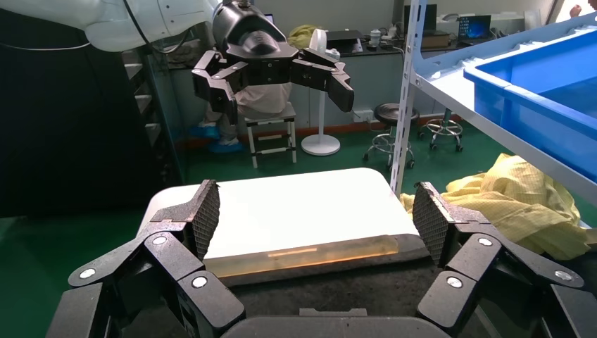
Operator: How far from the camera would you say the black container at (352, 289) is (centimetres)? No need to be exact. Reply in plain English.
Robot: The black container at (352, 289) lies at roughly 48 centimetres from the camera.
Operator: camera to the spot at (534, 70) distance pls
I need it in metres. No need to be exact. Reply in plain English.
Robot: The estimated depth of the spot at (534, 70) from the camera is 0.44 metres.
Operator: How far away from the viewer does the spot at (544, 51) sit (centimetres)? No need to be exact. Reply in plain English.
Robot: The depth of the spot at (544, 51) is 43 centimetres.
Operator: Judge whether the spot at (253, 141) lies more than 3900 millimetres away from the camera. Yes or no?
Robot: No.
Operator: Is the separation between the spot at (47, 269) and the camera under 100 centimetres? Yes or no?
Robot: No.
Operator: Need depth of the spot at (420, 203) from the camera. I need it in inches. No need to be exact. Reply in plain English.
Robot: The z-distance from the camera to the spot at (420, 203) is 6 inches.
